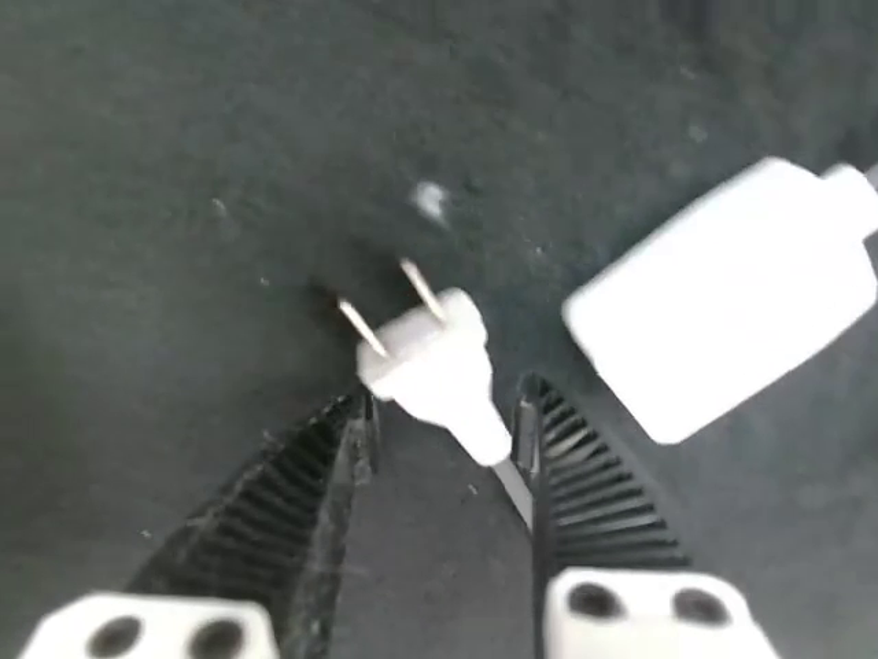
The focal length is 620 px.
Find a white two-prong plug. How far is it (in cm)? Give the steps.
Pixel: (425, 363)
Endpoints: (367, 385), (486, 352)
Size in the image = √((486 - 367)² + (385 - 352)²) = 123 px
True size ≈ 2.4 cm
Distance = focal length × true size / size in the image = 620 × 2.4 / 123 = 12.1 cm
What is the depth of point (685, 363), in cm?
11.7
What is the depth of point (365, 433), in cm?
11.6
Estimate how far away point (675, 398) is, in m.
0.121
